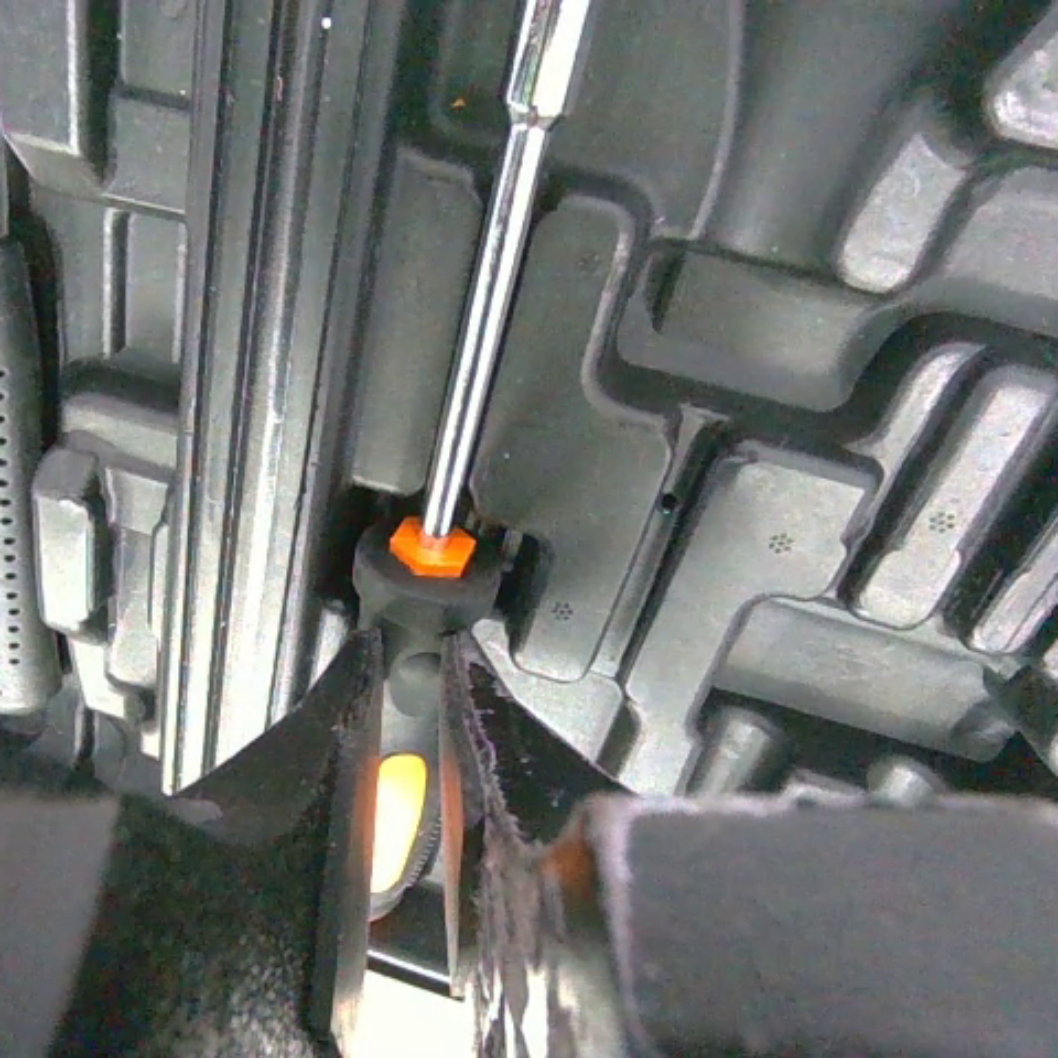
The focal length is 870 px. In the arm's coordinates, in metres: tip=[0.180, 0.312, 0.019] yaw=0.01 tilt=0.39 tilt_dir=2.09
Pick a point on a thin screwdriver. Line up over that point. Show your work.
Thin screwdriver: pixel (552, 34)
Where the gripper would land: (411, 646)
Error right in the picture ≈ 0.018 m
Error up in the picture ≈ 0.092 m
Picture right, in the arm's axes = (cos(yaw), sin(yaw)) = (cos(0.01), sin(0.01)) = (1.000, 0.010)
Picture up, in the arm's axes = (-sin(yaw), cos(yaw)) = (-0.010, 1.000)
Move = error right × picture right + error up × picture up = 0.018 × (1.000, 0.010) + 0.092 × (-0.010, 1.000) = (0.017, 0.092) m
Goal = tip + move = (0.180, 0.312) + (0.017, 0.092) = (0.197, 0.404) m
Length of the move = √(0.017² + 0.092²) = 0.094 m
Lined up before moving (within 0.02 m)? 0.094 ≥ 0.02, so no
